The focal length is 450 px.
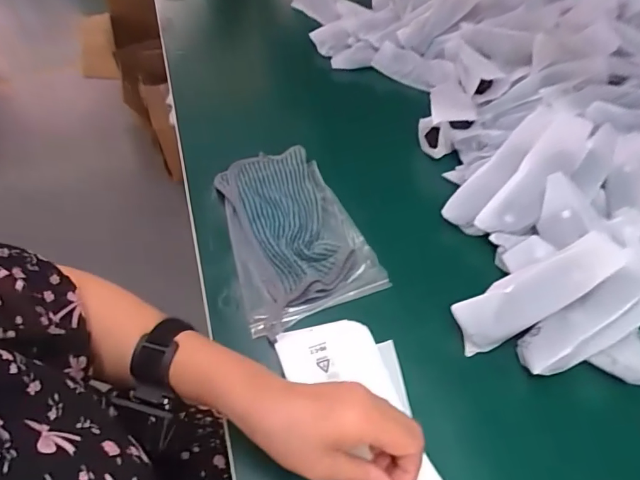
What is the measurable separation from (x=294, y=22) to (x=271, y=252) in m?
1.092

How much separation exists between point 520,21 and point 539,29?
0.035 m

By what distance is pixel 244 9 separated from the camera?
1.352 metres

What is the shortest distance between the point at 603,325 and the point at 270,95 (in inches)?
53.96

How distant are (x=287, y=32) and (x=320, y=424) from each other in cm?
136.3

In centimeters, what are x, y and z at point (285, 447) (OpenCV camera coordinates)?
(-2.4, 13.6, 29.5)

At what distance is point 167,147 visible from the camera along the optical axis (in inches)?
58.08

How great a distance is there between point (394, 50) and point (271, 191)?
0.310 m

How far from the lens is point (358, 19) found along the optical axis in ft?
2.404

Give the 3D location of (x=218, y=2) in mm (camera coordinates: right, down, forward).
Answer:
(-301, -702, 1316)

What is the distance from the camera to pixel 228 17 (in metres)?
1.367

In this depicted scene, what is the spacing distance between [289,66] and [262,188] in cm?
109.9

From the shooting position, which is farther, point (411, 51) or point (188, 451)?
point (411, 51)

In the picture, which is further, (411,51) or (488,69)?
(411,51)

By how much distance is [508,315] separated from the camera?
15.96 inches

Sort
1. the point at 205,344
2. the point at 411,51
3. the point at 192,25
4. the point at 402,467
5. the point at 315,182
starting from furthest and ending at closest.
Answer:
1. the point at 192,25
2. the point at 411,51
3. the point at 315,182
4. the point at 205,344
5. the point at 402,467

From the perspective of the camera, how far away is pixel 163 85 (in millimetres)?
1387

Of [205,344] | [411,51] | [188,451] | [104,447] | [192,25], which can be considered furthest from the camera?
[192,25]

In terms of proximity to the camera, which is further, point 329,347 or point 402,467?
point 329,347

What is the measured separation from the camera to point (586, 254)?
411 mm

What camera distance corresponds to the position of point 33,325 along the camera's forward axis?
0.925 feet

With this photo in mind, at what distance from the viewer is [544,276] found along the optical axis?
41.5cm

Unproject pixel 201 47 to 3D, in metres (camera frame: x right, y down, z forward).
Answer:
(-0.394, -0.637, 1.472)
